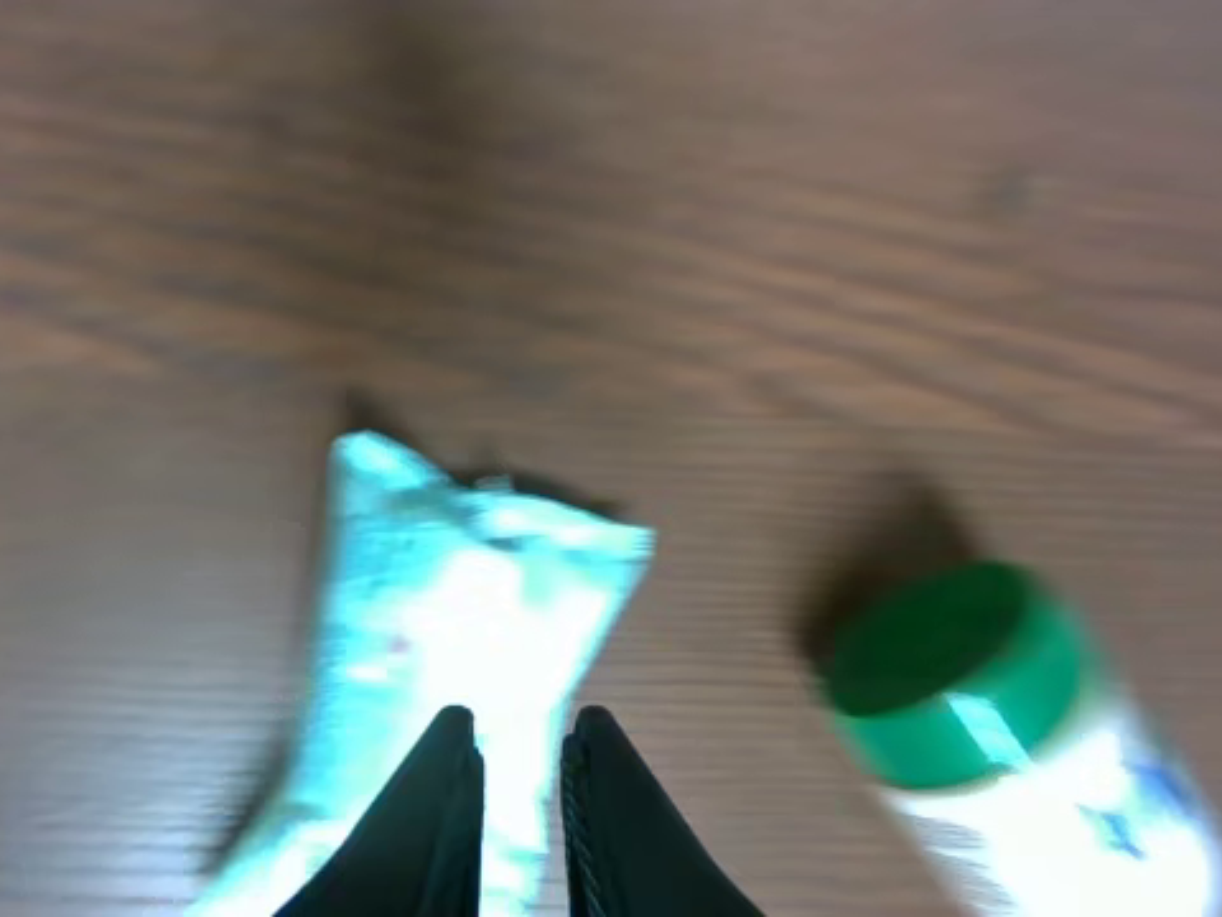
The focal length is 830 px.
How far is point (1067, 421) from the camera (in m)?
0.281
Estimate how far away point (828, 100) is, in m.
0.270
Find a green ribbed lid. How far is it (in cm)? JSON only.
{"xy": [963, 661], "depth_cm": 20.5}
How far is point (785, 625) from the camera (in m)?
0.254
